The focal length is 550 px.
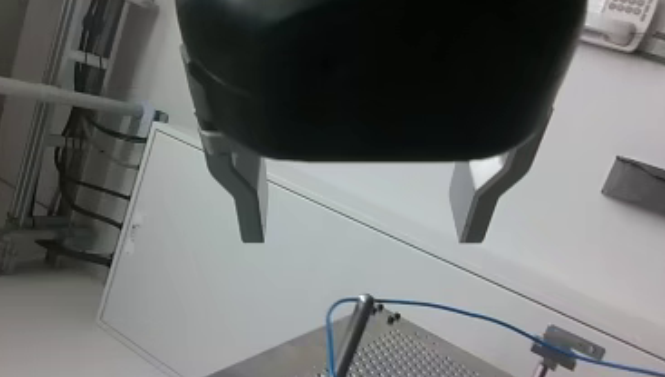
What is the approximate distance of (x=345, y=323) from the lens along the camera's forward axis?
743mm

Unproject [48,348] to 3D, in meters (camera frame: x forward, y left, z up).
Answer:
(1.574, 0.825, -0.465)

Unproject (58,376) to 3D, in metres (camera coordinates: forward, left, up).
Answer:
(1.473, 0.743, -0.509)

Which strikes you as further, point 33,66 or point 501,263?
point 33,66

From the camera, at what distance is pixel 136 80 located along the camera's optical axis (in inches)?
81.41

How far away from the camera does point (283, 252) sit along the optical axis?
1.492 m

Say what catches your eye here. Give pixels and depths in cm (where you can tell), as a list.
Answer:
- wall telephone (629,9): 130.6 cm
- blue cable (446,310)
- post (348,341): 37.5 cm

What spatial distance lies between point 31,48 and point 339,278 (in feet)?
5.975

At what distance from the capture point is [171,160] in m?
1.684

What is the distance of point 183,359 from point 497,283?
0.957 meters

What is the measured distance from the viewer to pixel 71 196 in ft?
6.720

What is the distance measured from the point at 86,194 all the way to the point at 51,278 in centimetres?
33.0

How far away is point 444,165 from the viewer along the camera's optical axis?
5.086 ft

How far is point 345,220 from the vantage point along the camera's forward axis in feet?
4.626

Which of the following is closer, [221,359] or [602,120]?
[602,120]

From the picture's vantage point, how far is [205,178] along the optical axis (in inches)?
63.79

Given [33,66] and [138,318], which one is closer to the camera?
[138,318]

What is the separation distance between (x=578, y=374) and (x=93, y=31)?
5.955 ft
